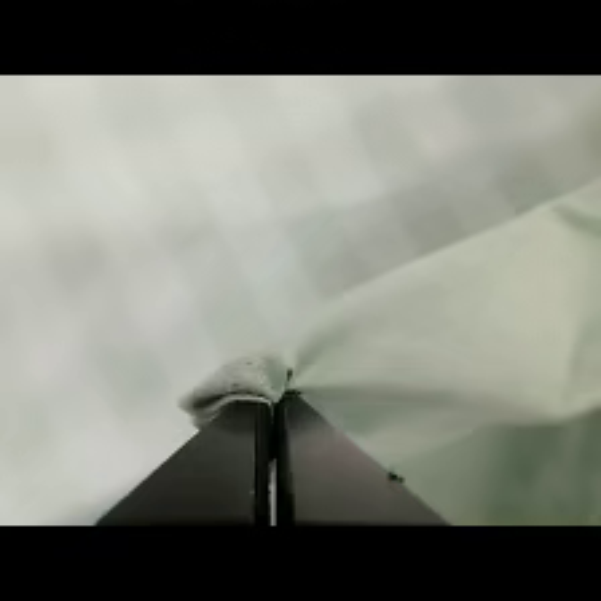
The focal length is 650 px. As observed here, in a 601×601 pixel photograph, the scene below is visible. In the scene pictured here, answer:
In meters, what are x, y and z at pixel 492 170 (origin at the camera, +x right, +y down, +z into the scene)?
(0.152, -0.101, 0.461)

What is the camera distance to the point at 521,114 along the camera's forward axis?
0.47m

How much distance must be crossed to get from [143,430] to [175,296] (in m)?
0.09

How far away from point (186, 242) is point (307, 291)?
8.8cm

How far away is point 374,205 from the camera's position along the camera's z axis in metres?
0.45

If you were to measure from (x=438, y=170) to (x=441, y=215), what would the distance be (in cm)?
3.4

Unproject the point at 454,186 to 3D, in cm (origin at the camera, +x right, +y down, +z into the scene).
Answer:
(12.4, -8.8, 45.6)

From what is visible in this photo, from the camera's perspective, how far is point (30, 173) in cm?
43.2

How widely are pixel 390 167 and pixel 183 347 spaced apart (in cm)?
19.1

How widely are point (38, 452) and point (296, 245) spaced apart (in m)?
0.21

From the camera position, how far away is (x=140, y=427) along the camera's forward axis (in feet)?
1.36

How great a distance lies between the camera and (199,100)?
17.63 inches

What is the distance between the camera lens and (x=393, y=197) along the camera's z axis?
45.1 cm

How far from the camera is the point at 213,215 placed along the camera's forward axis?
1.440 ft

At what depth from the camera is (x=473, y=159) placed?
46.1cm

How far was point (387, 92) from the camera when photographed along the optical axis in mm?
463

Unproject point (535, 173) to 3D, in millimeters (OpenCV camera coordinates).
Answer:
(183, -99, 463)

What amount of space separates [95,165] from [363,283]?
19.9 cm
